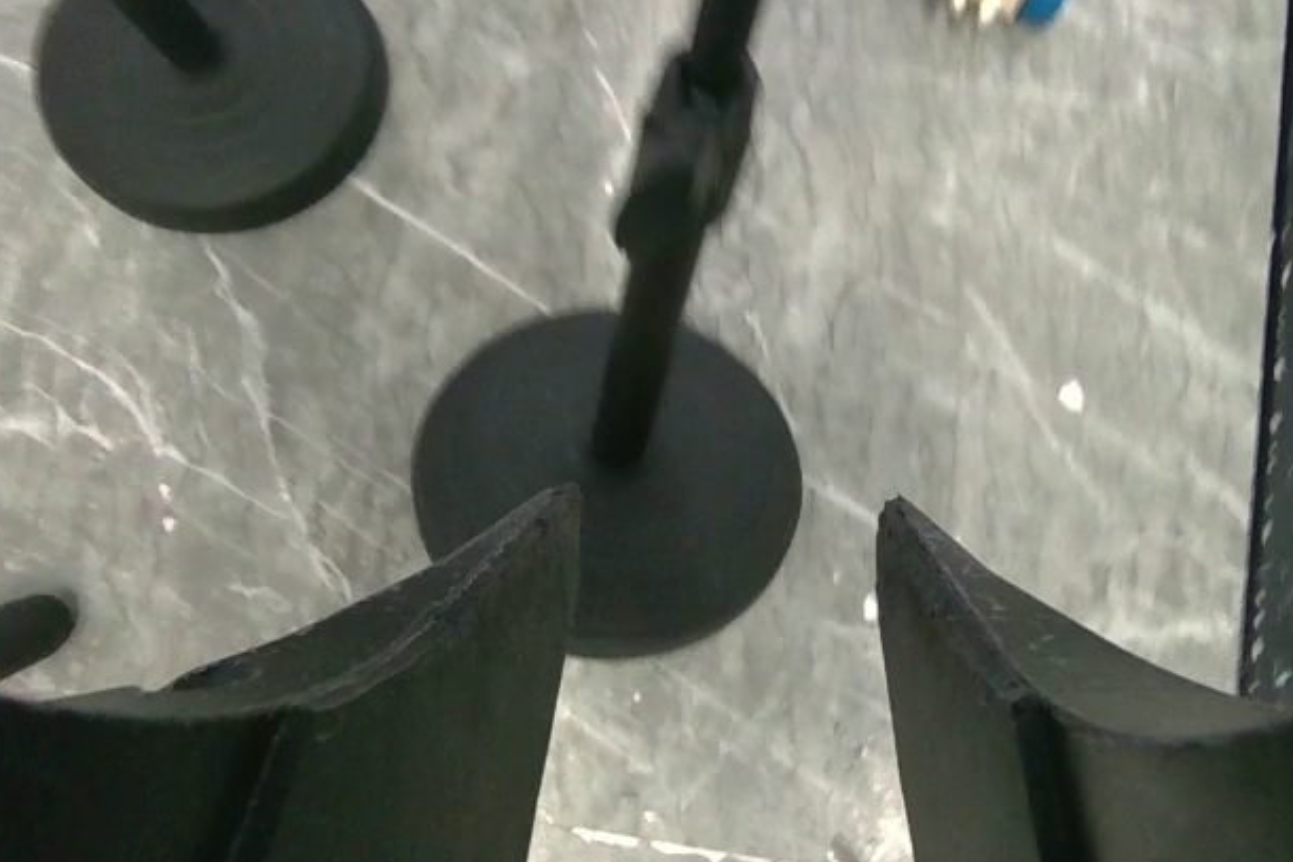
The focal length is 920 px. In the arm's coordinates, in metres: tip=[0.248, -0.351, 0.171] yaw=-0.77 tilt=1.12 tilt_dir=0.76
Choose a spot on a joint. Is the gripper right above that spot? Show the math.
Joint: at (695, 136)
Spot straight below the gripper: (708, 561)
Error right in the picture ≈ -0.007 m
Error up in the picture ≈ 0.063 m
Picture right, in the arm's axes = (cos(yaw), sin(yaw)) = (cos(-0.77), sin(-0.77)) = (0.718, -0.696)
Picture up, in the arm's axes = (-sin(yaw), cos(yaw)) = (0.696, 0.718)
Move = error right · picture right + error up · picture up = -0.007 · (0.718, -0.696) + 0.063 · (0.696, 0.718) = (0.039, 0.050) m
Target = tip + move = (0.248, -0.351) + (0.039, 0.050) = (0.287, -0.301) m
Distance to move = √(0.039² + 0.050²) = 0.063 m
Lined up (within 0.02 m)? 0.063 ≥ 0.02, so no
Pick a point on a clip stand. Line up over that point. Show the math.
Clip stand: at (208, 41)
Spot straight below the gripper: (708, 561)
Error right in the picture ≈ -0.165 m
Error up in the picture ≈ 0.163 m
Picture right, in the arm's axes = (cos(yaw), sin(yaw)) = (cos(-0.77), sin(-0.77)) = (0.718, -0.696)
Picture up, in the arm's axes = (-sin(yaw), cos(yaw)) = (0.696, 0.718)
Move = error right · picture right + error up · picture up = -0.165 · (0.718, -0.696) + 0.163 · (0.696, 0.718) = (-0.005, 0.232) m
Target = tip + move = (0.248, -0.351) + (-0.005, 0.232) = (0.243, -0.119) m
Distance to move = √((-0.005)² + 0.232²) = 0.232 m
Lined up to begin with (within 0.02 m)? 0.232 ≥ 0.02, so no
